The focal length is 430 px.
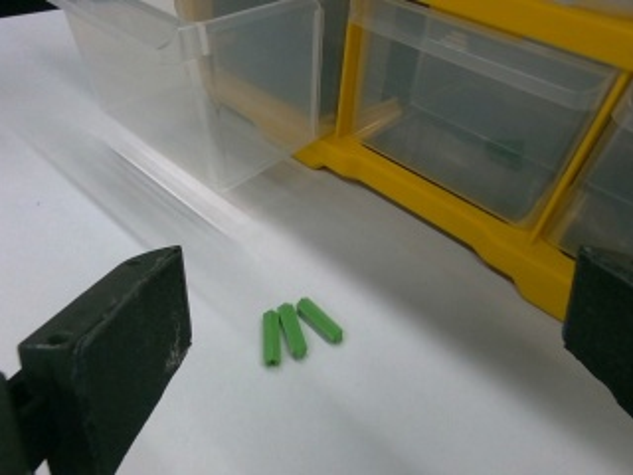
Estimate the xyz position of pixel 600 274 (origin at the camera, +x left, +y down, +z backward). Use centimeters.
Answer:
(-5.6, 0.7, -8.1)

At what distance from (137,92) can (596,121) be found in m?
0.199

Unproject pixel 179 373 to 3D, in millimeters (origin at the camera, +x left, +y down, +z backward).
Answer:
(53, 52, -169)

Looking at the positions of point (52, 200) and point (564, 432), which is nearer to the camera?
point (564, 432)

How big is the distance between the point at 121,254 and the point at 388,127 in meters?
0.150

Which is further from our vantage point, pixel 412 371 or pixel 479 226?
pixel 479 226

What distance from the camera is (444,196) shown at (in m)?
0.218

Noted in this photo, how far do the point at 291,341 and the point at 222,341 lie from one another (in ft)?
0.094

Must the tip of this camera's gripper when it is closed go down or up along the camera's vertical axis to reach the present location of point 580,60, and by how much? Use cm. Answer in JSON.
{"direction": "up", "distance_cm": 6.9}

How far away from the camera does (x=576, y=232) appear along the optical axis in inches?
7.32

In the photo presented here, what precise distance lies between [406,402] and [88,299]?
12.7 centimetres

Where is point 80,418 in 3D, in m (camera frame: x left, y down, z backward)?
(0.033, 0.026, -0.062)

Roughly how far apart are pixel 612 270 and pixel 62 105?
34.7cm

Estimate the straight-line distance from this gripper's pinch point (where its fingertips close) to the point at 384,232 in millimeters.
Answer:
123

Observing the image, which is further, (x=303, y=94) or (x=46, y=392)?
(x=303, y=94)

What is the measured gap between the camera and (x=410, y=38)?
0.595ft

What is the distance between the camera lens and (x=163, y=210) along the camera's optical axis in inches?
9.32

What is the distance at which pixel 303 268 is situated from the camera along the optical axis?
21.1cm

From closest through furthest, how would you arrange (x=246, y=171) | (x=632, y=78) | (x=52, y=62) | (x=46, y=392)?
(x=46, y=392) < (x=632, y=78) < (x=246, y=171) < (x=52, y=62)

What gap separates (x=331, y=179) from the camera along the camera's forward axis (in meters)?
0.265

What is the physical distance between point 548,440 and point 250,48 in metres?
0.190

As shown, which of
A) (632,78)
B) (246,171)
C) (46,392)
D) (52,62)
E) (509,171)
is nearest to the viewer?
(46,392)

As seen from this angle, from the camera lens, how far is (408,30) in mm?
182

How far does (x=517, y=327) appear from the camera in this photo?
0.190m

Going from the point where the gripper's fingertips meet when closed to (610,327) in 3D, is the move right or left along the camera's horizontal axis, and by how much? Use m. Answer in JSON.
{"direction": "right", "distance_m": 0.042}

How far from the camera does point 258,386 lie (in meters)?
0.166

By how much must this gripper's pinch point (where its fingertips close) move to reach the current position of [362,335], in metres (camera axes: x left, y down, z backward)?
(-0.005, 0.036, -0.073)
